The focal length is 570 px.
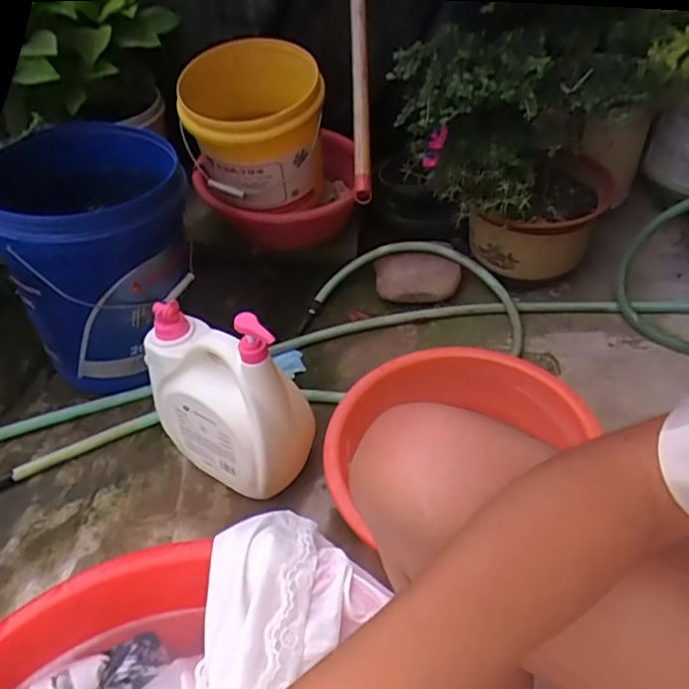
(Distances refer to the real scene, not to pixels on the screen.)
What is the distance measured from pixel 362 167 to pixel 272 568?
0.645 m

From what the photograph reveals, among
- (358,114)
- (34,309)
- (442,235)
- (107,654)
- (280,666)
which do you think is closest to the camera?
(280,666)

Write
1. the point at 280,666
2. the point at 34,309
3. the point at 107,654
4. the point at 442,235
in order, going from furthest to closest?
the point at 442,235
the point at 34,309
the point at 107,654
the point at 280,666

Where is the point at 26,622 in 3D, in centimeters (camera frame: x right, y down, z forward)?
(-31.6, 27.6, 56.6)

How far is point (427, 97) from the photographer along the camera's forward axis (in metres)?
1.028

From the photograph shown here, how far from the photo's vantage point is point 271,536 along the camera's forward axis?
1.956 feet

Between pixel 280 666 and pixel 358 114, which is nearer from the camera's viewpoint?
pixel 280 666

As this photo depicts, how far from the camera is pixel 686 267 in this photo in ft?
3.670

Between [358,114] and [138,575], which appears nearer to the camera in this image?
[138,575]

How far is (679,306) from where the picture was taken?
1.033 m

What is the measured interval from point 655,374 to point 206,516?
75.9cm

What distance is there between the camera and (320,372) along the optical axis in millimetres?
1063

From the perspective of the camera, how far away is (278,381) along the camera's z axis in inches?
29.24

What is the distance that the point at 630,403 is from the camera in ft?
3.083

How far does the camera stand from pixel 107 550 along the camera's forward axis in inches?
32.35

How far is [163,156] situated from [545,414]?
0.785 metres

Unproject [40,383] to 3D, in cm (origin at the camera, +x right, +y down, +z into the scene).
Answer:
(-55.8, 7.2, 104.6)

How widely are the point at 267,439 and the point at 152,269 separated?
354 millimetres

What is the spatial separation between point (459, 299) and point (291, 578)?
0.692 metres

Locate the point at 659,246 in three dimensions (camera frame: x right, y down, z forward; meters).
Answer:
(0.624, -0.194, 1.128)

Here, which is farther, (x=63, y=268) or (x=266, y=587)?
(x=63, y=268)

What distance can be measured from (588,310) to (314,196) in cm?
59.3

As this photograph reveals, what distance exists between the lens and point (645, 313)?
3.334 feet
